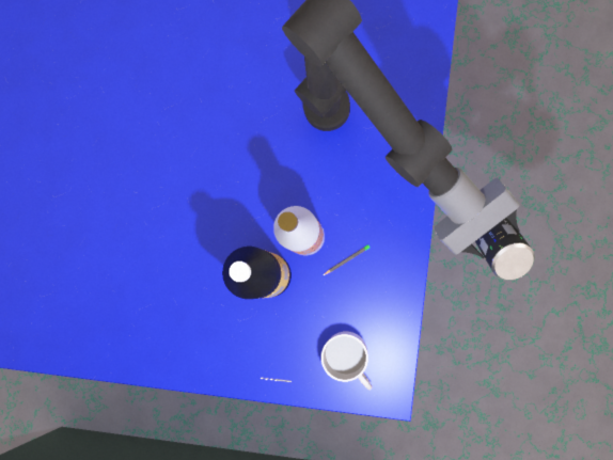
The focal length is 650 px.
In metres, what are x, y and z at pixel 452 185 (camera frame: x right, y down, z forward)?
(0.229, -0.071, 1.011)

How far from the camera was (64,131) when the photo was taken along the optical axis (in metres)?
1.36

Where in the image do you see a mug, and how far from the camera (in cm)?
(346, 358), 126.2 cm

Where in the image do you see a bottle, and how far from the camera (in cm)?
(299, 231), 105.5 cm

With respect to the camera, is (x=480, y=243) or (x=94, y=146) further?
(x=94, y=146)

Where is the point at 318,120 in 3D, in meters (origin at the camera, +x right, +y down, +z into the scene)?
(0.025, -0.215, 1.278)

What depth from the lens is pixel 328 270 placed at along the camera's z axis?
1.28 meters

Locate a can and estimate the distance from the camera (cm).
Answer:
[506,251], 105.1 cm

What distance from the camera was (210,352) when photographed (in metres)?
1.29

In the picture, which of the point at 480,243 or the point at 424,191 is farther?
the point at 424,191

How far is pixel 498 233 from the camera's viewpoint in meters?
1.09

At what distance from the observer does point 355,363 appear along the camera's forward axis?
1.26 m

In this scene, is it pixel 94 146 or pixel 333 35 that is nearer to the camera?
pixel 333 35

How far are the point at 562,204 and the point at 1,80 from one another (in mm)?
1669

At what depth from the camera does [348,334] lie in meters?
1.20

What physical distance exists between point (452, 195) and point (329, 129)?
14.39 inches

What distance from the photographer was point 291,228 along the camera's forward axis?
995mm

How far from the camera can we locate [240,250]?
3.470 ft

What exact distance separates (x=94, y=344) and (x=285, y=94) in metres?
0.64

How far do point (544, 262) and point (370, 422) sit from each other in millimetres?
785
